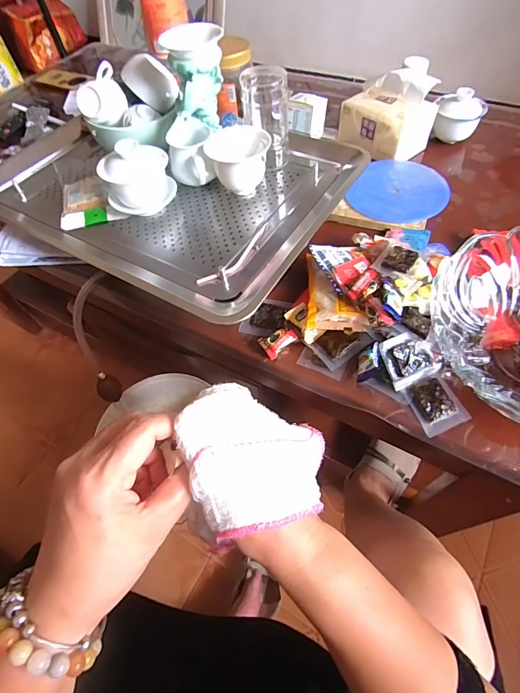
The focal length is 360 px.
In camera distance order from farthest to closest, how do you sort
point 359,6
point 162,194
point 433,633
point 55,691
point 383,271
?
point 359,6 → point 162,194 → point 383,271 → point 433,633 → point 55,691

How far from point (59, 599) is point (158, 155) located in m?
0.506

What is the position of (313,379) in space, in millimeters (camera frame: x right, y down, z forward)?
(64, 39, 439)

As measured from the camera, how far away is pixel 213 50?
1.637ft

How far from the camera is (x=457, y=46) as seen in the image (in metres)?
1.900

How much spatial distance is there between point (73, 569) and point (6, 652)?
1.77 inches

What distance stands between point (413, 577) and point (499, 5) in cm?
248.3

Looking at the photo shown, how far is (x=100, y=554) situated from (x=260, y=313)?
32.8 centimetres

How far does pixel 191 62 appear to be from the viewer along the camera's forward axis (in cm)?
49.3

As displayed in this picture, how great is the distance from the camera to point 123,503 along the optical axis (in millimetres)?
203

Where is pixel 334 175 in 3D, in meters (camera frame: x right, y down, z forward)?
(0.117, -0.266, 0.568)

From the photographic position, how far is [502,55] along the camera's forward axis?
5.919 ft

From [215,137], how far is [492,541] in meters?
0.959

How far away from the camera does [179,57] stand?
493 mm

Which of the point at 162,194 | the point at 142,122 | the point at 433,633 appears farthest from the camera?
the point at 142,122

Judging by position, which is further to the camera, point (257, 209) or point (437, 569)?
point (257, 209)

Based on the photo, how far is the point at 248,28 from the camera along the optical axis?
6.531ft

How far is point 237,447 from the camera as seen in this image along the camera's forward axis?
0.758 ft

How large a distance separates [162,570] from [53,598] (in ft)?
2.357

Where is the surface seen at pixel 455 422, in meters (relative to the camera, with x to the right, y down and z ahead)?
(0.207, 0.080, 0.386)

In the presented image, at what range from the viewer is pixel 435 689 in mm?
210

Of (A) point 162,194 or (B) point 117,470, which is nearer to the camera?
(B) point 117,470

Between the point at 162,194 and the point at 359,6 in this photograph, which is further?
the point at 359,6
